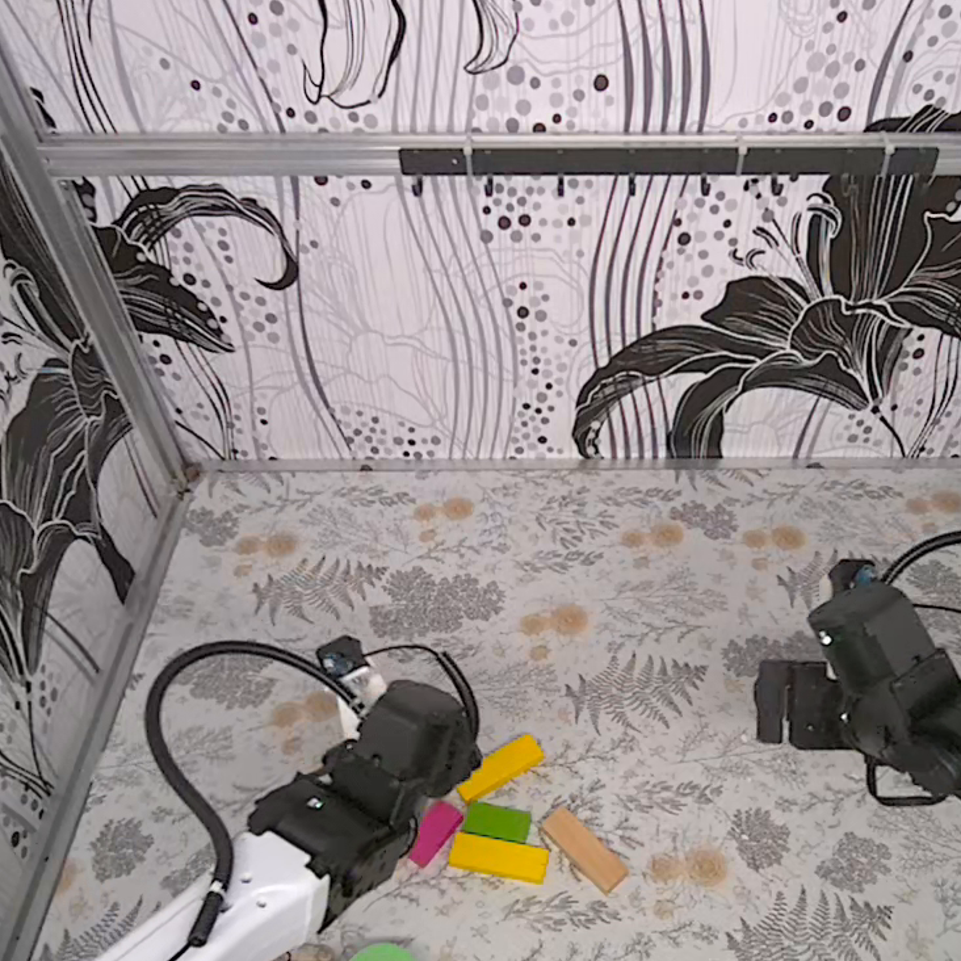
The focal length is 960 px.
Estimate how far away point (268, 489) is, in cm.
122.0
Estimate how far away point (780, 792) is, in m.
0.951
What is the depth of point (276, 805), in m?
0.599
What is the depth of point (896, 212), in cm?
101.6
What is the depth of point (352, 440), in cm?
124.8
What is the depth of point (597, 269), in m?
1.069
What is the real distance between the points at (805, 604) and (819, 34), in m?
0.575
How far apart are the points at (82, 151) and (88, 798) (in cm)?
63.6
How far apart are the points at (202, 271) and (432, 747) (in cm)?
67.3
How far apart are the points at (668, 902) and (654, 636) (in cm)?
29.7
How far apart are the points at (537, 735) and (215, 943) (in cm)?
51.0
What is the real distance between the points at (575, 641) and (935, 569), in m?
0.435
